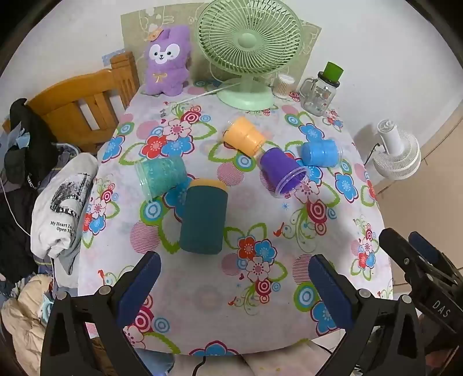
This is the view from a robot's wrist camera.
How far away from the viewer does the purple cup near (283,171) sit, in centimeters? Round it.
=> Somewhere near 29 cm.
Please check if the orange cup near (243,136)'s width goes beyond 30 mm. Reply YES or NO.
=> YES
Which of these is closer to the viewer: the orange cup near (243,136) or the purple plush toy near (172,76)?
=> The orange cup is the nearer one.
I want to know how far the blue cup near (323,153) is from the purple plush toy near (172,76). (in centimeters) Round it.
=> roughly 44 cm
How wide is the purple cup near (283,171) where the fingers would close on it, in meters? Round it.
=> Something like 0.06 m.
